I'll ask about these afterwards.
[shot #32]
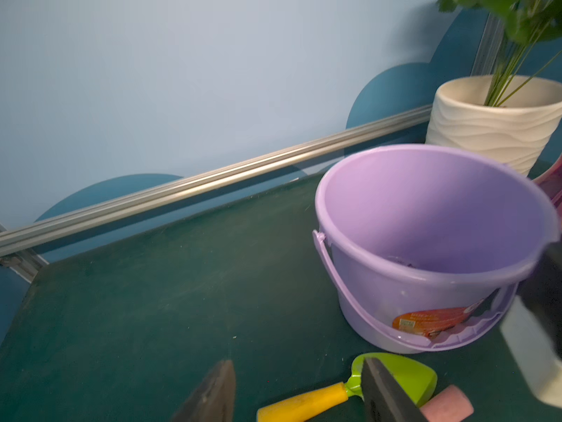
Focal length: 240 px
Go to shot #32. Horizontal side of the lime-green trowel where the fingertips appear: left
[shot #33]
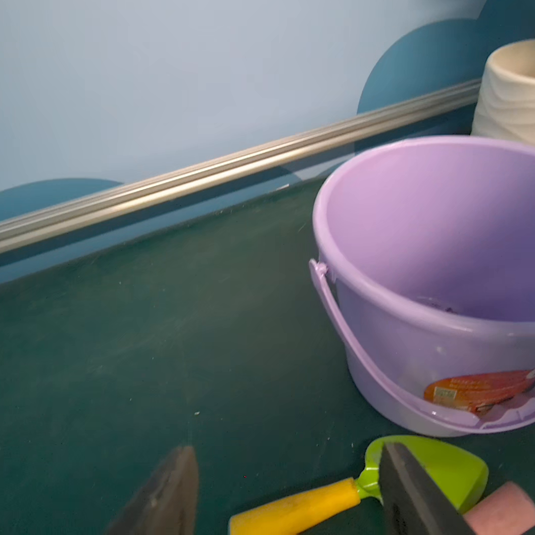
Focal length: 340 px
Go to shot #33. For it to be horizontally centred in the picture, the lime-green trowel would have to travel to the left.
